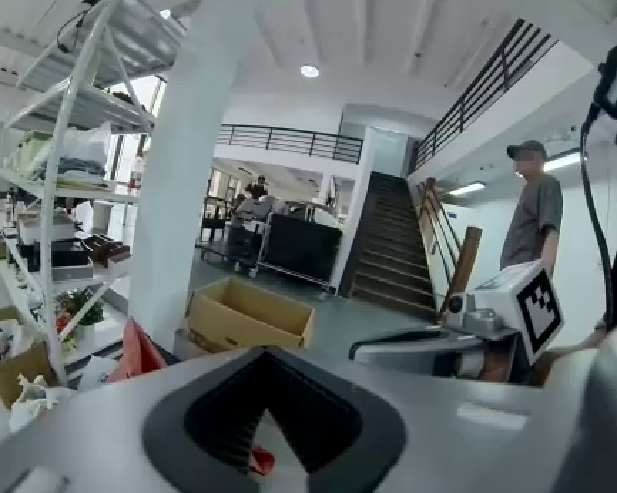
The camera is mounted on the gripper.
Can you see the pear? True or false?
false

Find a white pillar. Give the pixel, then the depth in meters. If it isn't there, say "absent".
177,183, 0.8 metres

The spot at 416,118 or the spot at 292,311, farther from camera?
spot at 416,118

